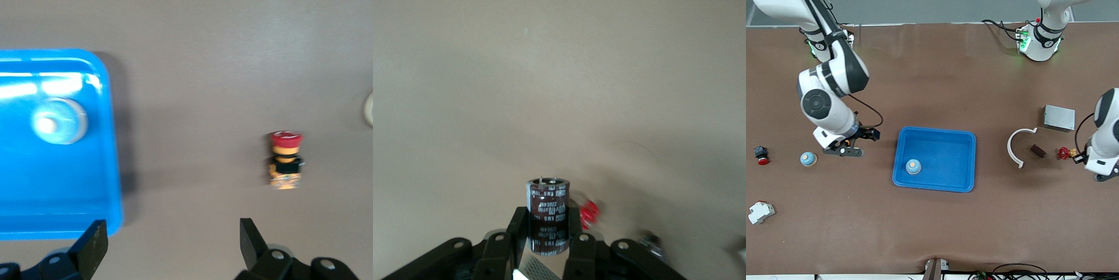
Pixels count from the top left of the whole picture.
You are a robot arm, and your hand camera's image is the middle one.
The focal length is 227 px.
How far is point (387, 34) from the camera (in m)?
0.357
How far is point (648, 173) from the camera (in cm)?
27.3
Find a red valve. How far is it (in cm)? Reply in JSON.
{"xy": [589, 213], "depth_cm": 26.3}
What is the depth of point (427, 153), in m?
0.366
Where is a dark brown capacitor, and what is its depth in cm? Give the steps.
Position in the image: (547, 202)
Opposite edges: (547, 178), (547, 256)
Span in the image = 256 − 178 = 78 px
True span ≈ 5.0 cm
Distance from the camera = focal length × true span ÷ span in the image = 227 × 5.0 ÷ 78 = 14.6 cm
